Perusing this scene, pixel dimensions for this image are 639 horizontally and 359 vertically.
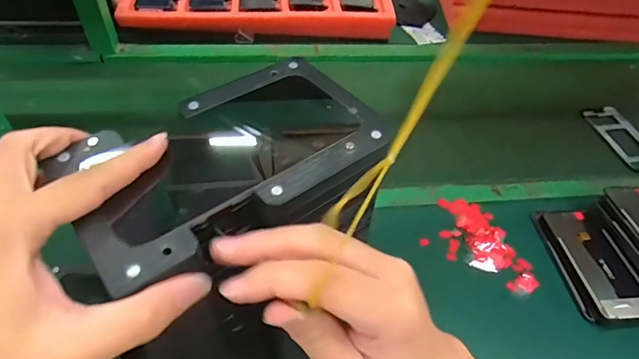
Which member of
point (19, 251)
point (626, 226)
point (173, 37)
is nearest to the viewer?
point (19, 251)

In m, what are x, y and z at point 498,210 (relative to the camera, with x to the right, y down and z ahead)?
(0.258, 0.045, 0.609)

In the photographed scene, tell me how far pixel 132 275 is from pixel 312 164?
111 millimetres

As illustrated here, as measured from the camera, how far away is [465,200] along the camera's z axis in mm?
614

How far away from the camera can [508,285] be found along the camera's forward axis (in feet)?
1.72

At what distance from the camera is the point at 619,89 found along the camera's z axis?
3.248ft

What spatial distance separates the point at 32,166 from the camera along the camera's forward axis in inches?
8.77

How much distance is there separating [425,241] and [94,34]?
695mm

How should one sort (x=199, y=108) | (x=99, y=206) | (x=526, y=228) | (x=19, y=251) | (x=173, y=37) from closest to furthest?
(x=19, y=251), (x=99, y=206), (x=199, y=108), (x=526, y=228), (x=173, y=37)

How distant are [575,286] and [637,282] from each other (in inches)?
2.90

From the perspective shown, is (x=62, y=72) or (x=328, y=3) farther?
(x=328, y=3)

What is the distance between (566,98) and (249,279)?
1099 millimetres

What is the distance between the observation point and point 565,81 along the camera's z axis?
1.03 meters

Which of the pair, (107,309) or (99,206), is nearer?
(107,309)

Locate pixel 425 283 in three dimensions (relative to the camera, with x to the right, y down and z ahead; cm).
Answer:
(14.1, 13.8, 55.9)

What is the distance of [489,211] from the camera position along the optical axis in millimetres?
609

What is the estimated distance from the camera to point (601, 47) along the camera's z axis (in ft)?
3.33

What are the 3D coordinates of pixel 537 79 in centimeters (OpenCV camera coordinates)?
(54.6, -25.0, 106.0)

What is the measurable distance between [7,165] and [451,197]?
1.743ft

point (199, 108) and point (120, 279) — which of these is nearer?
point (120, 279)

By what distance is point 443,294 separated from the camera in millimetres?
549

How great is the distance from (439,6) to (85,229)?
1.04 metres

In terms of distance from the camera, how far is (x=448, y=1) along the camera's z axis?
946 mm
